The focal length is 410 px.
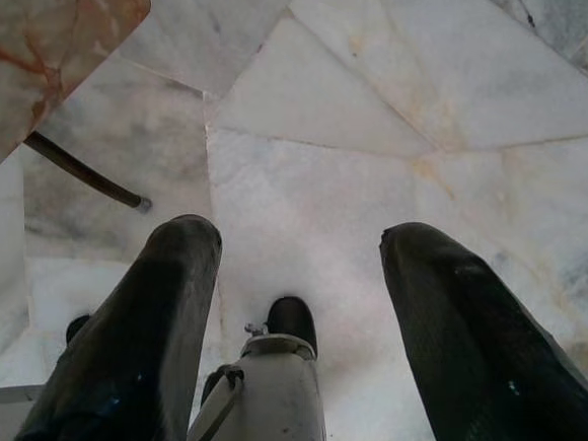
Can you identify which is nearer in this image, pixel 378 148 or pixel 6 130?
pixel 6 130

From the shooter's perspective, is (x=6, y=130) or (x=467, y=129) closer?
(x=6, y=130)

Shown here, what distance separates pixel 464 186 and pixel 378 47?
0.866ft

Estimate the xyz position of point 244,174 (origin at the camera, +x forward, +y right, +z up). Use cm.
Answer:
(65.6, -7.9, 7.4)

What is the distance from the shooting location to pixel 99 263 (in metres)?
0.65

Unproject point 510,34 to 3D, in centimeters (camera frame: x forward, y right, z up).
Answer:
(65.5, 34.7, 29.8)

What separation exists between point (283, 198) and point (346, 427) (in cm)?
36.5

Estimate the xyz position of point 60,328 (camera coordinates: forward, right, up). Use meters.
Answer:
(0.645, -0.374, -0.173)

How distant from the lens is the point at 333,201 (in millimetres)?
652

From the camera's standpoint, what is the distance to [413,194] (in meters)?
0.65

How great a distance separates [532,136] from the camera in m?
0.65

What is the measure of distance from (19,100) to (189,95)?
0.33m

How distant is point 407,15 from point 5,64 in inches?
22.86

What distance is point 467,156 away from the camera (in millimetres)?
650

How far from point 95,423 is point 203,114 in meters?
0.63

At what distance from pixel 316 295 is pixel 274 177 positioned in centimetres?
19.8

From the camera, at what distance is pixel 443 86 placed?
657 mm

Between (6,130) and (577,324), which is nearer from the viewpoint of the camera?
(6,130)

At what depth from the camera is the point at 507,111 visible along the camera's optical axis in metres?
0.65

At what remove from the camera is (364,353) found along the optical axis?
635 mm

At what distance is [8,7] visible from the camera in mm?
290
